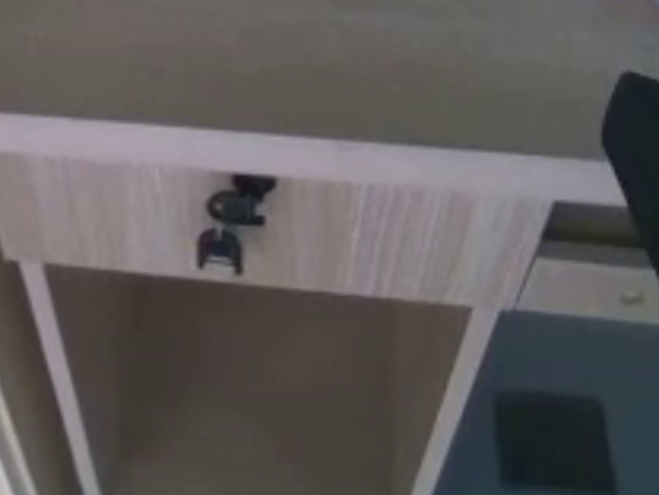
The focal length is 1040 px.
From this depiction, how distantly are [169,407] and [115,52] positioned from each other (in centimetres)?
51.1

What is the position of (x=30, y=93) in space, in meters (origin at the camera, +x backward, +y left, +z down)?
(-0.449, 0.134, -0.068)

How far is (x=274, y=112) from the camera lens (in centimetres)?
45.6

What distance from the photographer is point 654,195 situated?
0.436 ft

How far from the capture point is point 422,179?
462mm

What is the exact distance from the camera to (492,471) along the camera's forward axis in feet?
3.368

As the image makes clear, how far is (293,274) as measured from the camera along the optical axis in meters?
0.546

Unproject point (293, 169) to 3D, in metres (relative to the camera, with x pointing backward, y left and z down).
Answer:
(-0.459, 0.017, -0.034)

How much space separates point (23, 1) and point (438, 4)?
199 mm

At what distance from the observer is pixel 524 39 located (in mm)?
497

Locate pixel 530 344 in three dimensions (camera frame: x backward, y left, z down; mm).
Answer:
(-1099, -191, 94)

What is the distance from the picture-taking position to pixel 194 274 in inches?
21.48

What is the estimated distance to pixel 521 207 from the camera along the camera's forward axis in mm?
507

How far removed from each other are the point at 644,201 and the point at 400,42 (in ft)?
1.193

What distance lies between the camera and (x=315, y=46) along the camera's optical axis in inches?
18.97
